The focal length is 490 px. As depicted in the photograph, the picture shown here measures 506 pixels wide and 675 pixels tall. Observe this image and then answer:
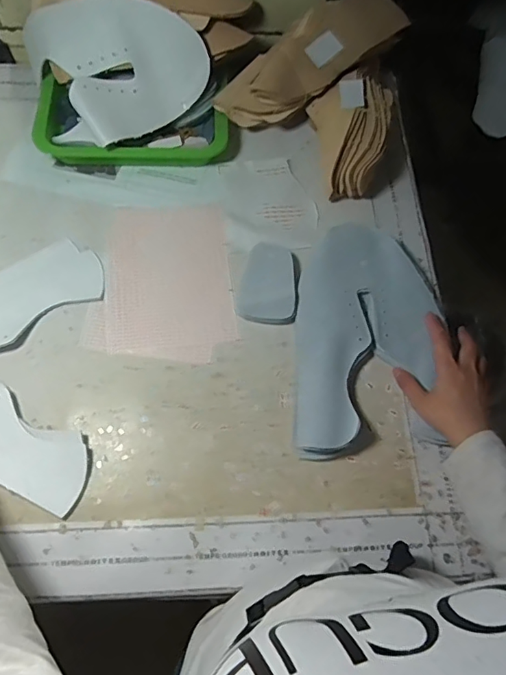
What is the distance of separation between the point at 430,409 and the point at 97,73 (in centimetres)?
58.0

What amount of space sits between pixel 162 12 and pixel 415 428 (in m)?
0.59

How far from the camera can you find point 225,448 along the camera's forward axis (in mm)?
540

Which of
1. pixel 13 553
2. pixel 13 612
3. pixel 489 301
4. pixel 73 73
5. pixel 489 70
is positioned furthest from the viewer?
pixel 489 301

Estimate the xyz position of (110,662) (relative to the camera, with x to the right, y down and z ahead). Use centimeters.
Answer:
(-19.6, 44.9, 67.6)

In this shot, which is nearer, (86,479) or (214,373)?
(86,479)

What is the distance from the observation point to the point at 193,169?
681 mm

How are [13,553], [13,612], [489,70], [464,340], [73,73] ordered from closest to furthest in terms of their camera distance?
[13,612] → [13,553] → [464,340] → [73,73] → [489,70]

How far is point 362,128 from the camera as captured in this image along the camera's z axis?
635 mm

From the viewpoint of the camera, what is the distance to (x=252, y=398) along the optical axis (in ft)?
1.85

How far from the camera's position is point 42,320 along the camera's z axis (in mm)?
583

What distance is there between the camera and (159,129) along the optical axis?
2.227ft

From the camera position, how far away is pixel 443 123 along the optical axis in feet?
4.87

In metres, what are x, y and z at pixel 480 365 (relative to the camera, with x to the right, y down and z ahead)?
(0.252, 0.031, 0.543)

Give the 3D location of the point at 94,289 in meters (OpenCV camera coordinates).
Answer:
(-0.194, -0.058, 0.601)

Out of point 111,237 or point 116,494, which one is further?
point 111,237

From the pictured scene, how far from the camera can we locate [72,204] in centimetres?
65.2

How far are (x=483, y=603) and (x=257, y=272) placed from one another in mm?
418

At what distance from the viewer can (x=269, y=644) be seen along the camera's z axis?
23.2cm

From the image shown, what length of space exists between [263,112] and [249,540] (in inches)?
21.08

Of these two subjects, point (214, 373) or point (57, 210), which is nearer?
point (214, 373)

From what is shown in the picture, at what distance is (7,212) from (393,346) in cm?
52.2

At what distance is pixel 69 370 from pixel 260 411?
22.4 centimetres
